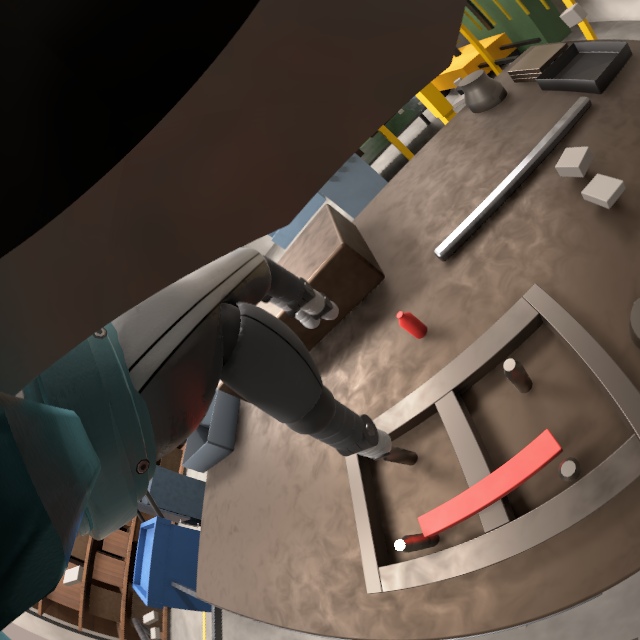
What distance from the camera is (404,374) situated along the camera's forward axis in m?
0.57

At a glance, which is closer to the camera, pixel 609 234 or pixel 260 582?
pixel 609 234

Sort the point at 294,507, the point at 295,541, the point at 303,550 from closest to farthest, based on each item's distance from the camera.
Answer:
the point at 303,550 < the point at 295,541 < the point at 294,507

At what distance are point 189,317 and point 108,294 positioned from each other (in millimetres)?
46

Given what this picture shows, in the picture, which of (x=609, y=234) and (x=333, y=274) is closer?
(x=609, y=234)

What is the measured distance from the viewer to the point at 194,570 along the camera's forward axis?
1.29 meters

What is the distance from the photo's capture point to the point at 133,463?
0.139 ft

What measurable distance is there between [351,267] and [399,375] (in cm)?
34.2

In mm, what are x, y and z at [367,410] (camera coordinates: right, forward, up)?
(109, 605, -208)

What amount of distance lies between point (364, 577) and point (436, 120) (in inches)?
187.15

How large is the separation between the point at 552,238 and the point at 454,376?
342 mm

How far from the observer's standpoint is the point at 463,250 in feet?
1.93

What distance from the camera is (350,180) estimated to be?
257.2cm

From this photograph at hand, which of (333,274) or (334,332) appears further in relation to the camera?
(334,332)

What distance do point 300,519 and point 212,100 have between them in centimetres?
76.1

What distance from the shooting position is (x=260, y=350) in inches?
3.29

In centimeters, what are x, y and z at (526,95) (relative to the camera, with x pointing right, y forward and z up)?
(75.7, 56.2, 82.3)

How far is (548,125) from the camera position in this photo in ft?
1.49

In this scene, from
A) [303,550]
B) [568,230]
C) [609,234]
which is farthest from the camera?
[303,550]

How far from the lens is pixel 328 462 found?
0.61 m

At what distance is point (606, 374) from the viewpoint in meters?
0.21

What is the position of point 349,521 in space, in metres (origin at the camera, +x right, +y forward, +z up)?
(0.061, 0.465, -0.418)

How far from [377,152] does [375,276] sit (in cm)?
281.3
